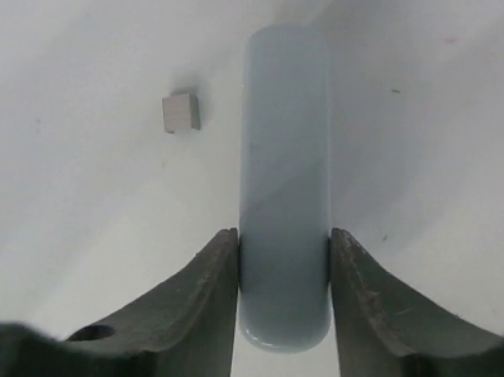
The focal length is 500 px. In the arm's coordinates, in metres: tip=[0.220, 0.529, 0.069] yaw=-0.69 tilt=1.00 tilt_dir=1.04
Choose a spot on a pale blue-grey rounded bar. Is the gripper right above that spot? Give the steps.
Pale blue-grey rounded bar: at (286, 143)
Where the gripper would land: (284, 240)
Error right in the image ~ 0.003 m
Error up in the image ~ 0.028 m
Image right, in the arm's axes = (cos(yaw), sin(yaw)) = (cos(-0.69), sin(-0.69)) = (0.771, -0.637)
Image up, in the arm's axes = (-sin(yaw), cos(yaw)) = (0.637, 0.771)
Move = error right * image right + error up * image up = 0.003 * (0.771, -0.637) + 0.028 * (0.637, 0.771) = (0.020, 0.020) m
New position = tip + move = (0.220, 0.529) + (0.020, 0.020) = (0.240, 0.549) m
Length of the move = sqrt(0.020**2 + 0.020**2) = 0.028 m
Lined up (within 0.02 m)? 0.028 >= 0.02, so no
